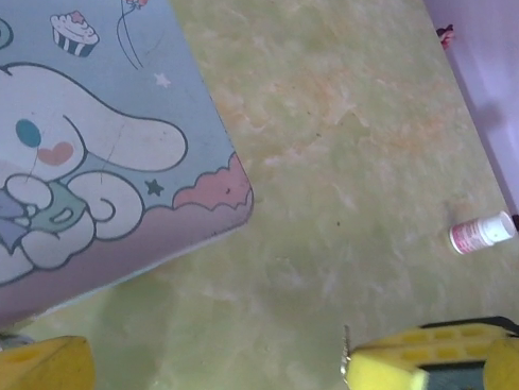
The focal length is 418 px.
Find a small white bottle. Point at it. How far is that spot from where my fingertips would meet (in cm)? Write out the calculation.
Where the fingertips would meet: pixel (287, 333), depth ≈ 9.5 cm
Small white bottle: pixel (484, 233), depth ≈ 38.2 cm
Forward = object depth - fingertip depth = 38.2 - 9.5 = 28.7 cm
Right of the fingertips ≈ 18.4 cm
Down from the fingertips ≈ -0.2 cm
Straight-line distance = √(forward² + right² + down²) = √(28.7² + 18.4² + (-0.2)²) = 34.1 cm
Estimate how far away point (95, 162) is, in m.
0.122
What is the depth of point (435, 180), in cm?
43.0
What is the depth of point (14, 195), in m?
0.105
